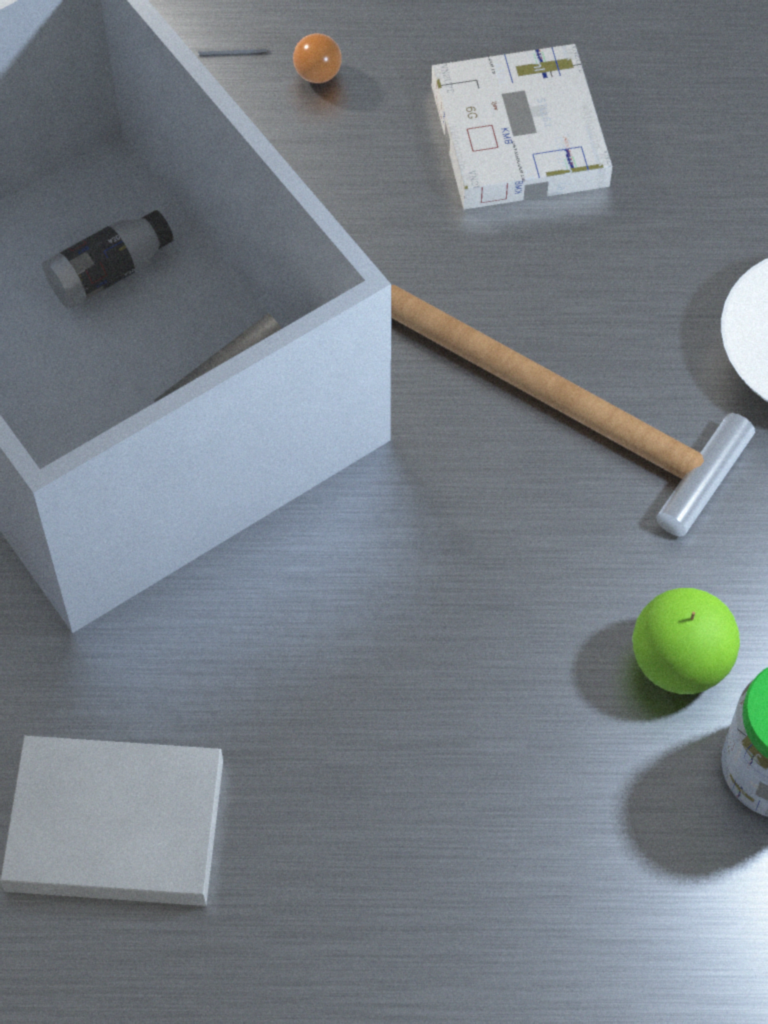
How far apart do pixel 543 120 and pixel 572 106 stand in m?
0.03

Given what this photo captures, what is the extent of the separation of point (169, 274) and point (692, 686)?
1.875 ft

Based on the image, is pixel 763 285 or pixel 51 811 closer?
pixel 51 811

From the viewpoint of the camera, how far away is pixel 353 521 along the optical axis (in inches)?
69.77

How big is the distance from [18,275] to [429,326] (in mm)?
351

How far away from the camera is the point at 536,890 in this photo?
162.4cm

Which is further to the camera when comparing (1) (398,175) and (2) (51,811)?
(1) (398,175)

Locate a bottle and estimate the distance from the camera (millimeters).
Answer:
(106,257), 1842 millimeters

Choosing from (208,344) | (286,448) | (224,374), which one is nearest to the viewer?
(224,374)

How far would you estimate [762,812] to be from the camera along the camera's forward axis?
1642 millimetres

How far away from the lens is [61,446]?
1802 mm

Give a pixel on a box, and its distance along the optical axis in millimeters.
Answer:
(113, 820), 1624 millimeters

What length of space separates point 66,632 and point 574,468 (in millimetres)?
424

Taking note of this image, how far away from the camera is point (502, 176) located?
1.90m

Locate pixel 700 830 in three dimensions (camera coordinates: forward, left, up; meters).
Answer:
(1.646, -0.233, -0.234)

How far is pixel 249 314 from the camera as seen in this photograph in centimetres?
186.4

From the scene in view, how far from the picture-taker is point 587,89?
194.6cm

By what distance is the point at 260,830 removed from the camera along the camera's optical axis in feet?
5.40

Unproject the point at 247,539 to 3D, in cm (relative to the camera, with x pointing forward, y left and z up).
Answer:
(176.4, 10.8, -2.2)
